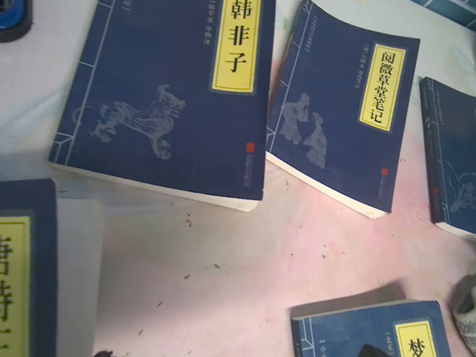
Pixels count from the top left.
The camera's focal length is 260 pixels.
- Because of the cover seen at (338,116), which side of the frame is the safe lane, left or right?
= left
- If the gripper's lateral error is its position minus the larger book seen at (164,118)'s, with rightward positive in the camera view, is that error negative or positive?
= positive
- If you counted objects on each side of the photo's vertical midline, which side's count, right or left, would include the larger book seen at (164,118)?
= left
